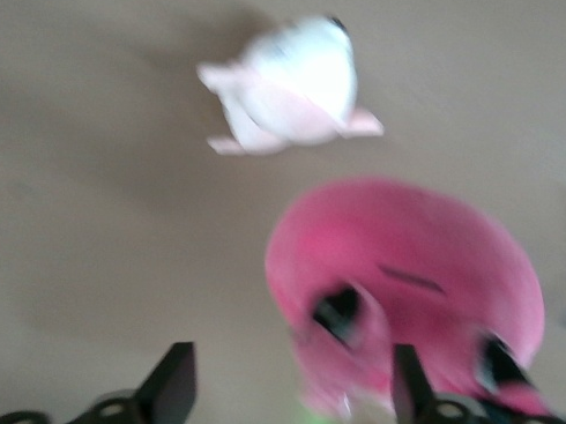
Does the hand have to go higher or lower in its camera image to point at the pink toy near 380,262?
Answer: up
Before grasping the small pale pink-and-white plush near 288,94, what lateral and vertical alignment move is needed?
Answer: 18mm to the left and 139mm up
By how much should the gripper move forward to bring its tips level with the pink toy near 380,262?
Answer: 95mm
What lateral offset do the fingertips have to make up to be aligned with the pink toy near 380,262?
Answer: 44mm to the right
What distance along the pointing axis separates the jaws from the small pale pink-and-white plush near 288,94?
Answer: 220mm
